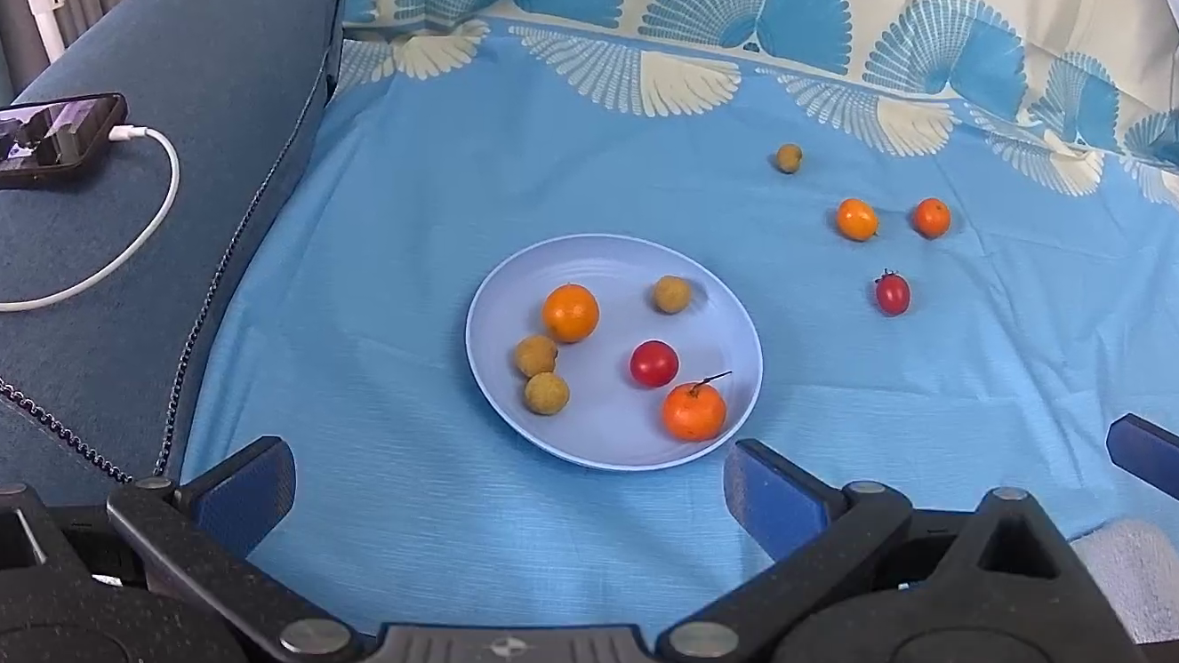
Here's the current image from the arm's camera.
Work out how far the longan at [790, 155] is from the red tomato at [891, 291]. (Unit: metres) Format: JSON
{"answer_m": 0.180}
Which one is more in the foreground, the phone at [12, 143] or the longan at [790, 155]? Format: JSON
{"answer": "phone"}
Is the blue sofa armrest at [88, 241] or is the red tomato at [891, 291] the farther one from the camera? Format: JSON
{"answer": "red tomato"}
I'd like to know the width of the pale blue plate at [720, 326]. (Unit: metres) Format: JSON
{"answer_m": 0.198}
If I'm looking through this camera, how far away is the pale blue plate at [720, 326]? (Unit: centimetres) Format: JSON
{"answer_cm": 45.5}
